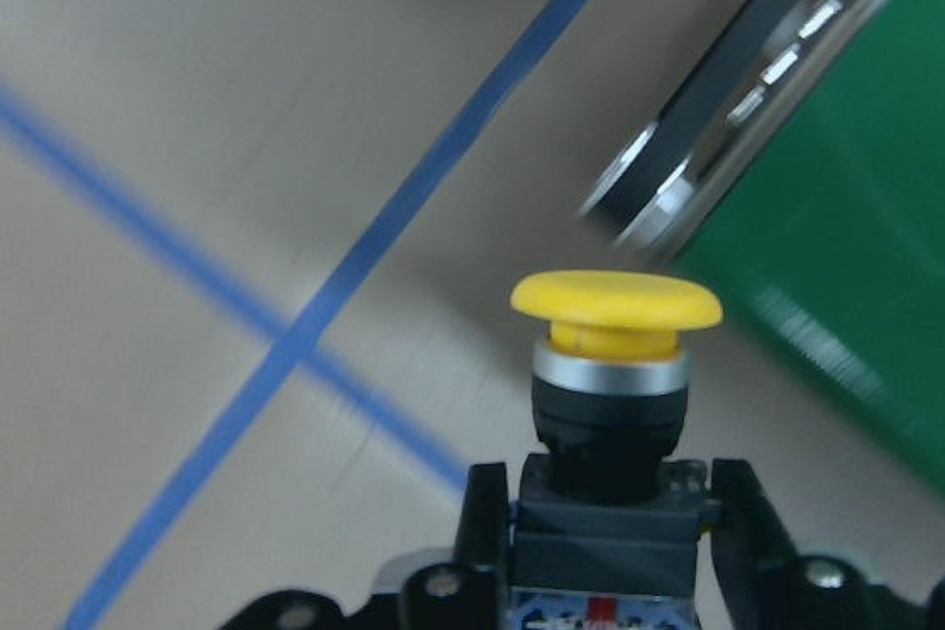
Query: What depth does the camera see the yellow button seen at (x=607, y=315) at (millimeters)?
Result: Around 141 millimeters
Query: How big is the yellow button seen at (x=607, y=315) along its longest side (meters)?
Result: Around 0.035 meters
